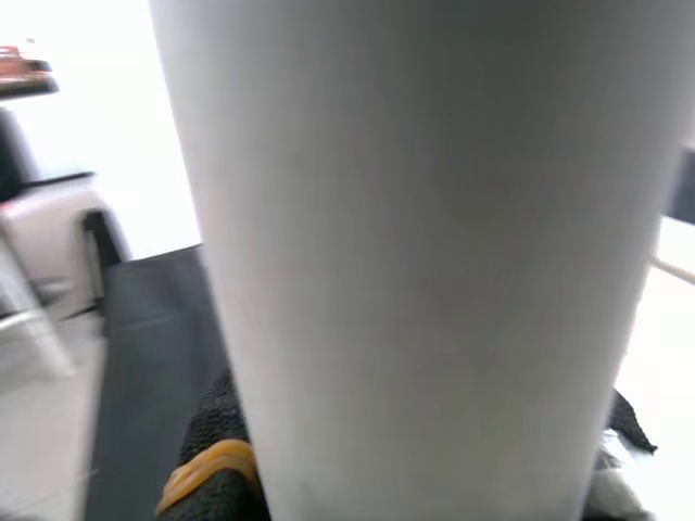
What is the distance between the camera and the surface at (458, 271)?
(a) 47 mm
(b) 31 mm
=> (a) 47 mm
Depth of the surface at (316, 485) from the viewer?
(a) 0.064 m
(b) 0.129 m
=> (a) 0.064 m
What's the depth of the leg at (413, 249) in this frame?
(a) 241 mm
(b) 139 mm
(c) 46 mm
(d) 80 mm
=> (c) 46 mm
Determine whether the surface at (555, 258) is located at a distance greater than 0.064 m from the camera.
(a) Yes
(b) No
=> (b) No
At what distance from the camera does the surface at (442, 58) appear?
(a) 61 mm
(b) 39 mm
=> (b) 39 mm
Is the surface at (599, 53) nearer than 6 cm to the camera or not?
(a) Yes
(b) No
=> (a) Yes
